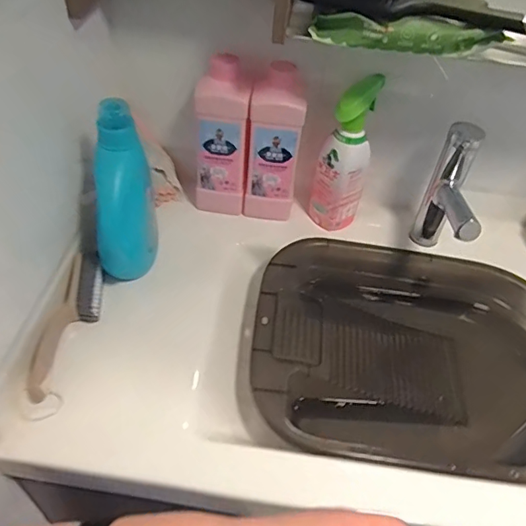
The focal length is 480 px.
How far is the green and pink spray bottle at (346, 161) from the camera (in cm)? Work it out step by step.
Endpoints: (368, 75), (328, 230)
Real size ≈ 24.0 cm
Apparent size = √((368 - 328)² + (230 - 75)²) = 160 px
Depth = focal length × real size / apparent size = 480 × 24.0 / 160 = 72.0 cm
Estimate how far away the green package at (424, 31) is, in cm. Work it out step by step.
Endpoints: (310, 25), (513, 43)
Real size ≈ 22.3 cm
Apparent size = √((513 - 310)² + (43 - 25)²) = 204 px
Depth = focal length × real size / apparent size = 480 × 22.3 / 204 = 52.5 cm
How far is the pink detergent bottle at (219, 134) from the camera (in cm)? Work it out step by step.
Endpoints: (225, 53), (213, 212)
Real size ≈ 23.7 cm
Apparent size = √((225 - 213)² + (212 - 53)²) = 159 px
Depth = focal length × real size / apparent size = 480 × 23.7 / 159 = 71.5 cm
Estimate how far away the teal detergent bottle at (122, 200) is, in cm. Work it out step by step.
Endpoints: (121, 98), (129, 281)
Real size ≈ 23.2 cm
Apparent size = √((129 - 121)² + (281 - 98)²) = 183 px
Depth = focal length × real size / apparent size = 480 × 23.2 / 183 = 60.9 cm
